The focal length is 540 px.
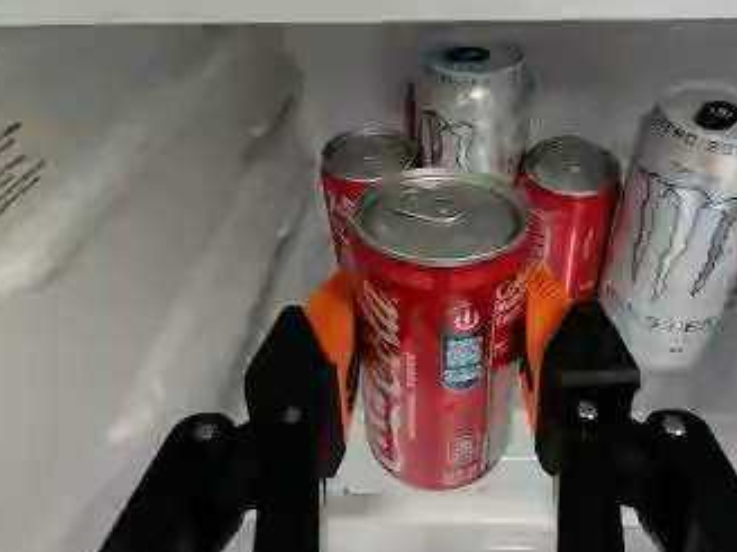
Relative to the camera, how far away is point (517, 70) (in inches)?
10.25

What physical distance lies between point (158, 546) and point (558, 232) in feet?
0.740

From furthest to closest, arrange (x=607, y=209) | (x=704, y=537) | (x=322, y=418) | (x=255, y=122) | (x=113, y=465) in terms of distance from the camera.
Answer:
(x=255, y=122) → (x=607, y=209) → (x=113, y=465) → (x=322, y=418) → (x=704, y=537)

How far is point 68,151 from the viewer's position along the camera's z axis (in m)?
0.186

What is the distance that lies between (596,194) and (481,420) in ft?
0.477

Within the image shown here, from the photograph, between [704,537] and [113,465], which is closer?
[704,537]

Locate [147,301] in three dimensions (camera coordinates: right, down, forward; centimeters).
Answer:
(-9.0, 0.9, 23.9)

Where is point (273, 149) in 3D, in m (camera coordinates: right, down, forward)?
(-0.064, -0.086, 0.367)

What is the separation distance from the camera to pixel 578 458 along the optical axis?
0.387 ft

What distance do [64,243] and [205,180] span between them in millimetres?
102

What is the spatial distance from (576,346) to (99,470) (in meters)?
0.175

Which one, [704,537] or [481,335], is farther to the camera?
[481,335]

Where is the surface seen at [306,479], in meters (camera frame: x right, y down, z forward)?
(-0.012, 0.041, 0.121)

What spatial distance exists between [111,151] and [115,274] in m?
0.046

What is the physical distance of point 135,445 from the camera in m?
0.237

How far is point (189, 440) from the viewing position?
0.132 m

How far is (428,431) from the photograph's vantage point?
0.175 meters

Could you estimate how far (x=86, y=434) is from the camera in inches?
8.20

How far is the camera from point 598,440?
0.399 ft

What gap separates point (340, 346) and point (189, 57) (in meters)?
0.173

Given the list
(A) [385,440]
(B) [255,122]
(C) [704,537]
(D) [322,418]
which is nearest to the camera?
(C) [704,537]

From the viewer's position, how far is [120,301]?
0.222 m

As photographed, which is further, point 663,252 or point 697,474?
point 663,252
